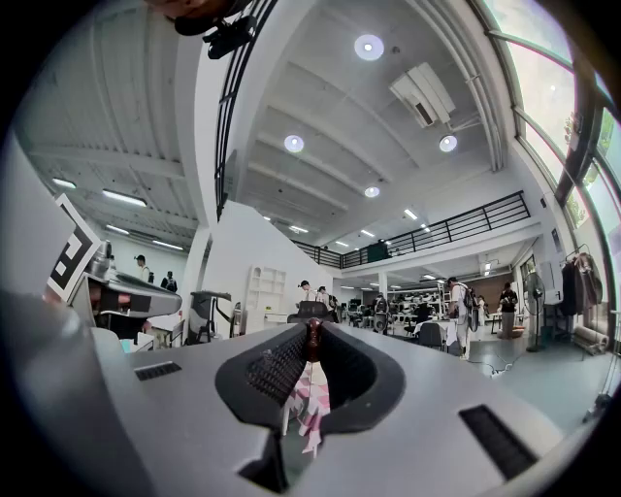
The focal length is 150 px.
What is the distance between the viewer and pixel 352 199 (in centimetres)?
840.0

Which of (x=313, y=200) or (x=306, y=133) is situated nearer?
(x=306, y=133)

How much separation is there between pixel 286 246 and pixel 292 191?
425.4cm

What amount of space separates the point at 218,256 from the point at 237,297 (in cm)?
134.0

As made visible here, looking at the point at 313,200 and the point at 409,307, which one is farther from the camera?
the point at 313,200

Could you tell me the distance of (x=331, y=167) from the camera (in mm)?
6469

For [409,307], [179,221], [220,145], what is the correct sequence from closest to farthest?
[220,145], [179,221], [409,307]

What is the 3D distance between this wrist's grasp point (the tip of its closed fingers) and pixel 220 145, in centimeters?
376.6

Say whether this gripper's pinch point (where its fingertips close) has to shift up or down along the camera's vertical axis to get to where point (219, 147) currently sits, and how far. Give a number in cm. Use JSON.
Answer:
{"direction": "up", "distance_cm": 221.4}

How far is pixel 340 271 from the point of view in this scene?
865.1 centimetres

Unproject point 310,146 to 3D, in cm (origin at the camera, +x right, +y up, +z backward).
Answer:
(-21.6, 437.6, -548.4)

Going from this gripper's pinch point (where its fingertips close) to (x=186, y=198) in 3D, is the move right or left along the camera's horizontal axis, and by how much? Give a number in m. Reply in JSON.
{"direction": "left", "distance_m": 3.199}

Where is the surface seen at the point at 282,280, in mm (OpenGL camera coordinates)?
(-1072, -1017, -4781)

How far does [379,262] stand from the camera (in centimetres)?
653.7

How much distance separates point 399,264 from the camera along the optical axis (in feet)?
19.055

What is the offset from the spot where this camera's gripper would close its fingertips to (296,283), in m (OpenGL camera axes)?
(-0.649, -1.158, -4.970)

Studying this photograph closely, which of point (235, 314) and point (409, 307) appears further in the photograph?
point (409, 307)

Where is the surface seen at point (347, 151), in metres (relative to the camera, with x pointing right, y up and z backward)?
(1.410, 4.209, -5.601)

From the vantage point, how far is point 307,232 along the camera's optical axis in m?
11.801

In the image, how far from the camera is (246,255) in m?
4.404

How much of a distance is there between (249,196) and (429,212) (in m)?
9.621

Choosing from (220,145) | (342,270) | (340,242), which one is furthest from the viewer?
(340,242)

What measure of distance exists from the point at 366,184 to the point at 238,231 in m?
6.600

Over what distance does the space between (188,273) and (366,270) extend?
280.06 inches

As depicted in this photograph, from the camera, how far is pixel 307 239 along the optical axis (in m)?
11.938

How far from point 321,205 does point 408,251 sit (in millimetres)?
5620

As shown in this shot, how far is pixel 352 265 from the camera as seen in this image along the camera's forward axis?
27.784 feet
